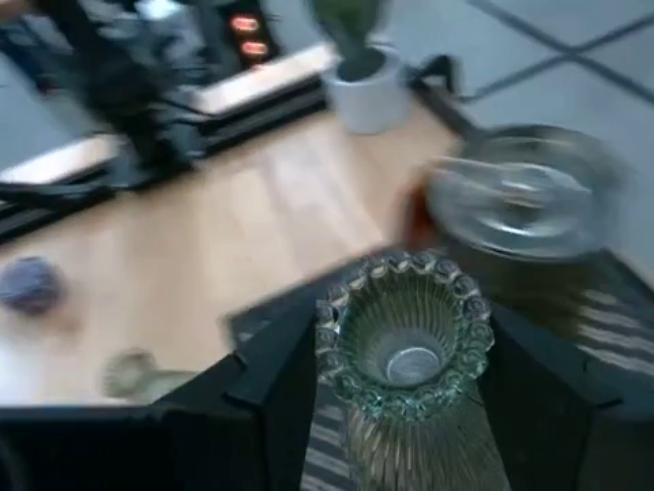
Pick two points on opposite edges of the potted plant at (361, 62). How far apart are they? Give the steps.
Real size ≈ 9.4 cm
Edge pixels: (326, 69), (398, 56)
Size in the image = sqrt((398 - 326)^2 + (69 - 56)^2) = 73 px
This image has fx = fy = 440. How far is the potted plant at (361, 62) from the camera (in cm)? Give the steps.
Distance from the camera = focal length * real size / size in the image = 440 * 9.4 / 73 = 56.7 cm
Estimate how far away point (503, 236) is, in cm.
16.9
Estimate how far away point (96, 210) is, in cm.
59.9
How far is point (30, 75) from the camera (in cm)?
257.5
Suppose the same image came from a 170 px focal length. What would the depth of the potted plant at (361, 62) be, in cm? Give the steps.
Distance from the camera = focal length * real size / size in the image = 170 * 9.4 / 73 = 21.9 cm
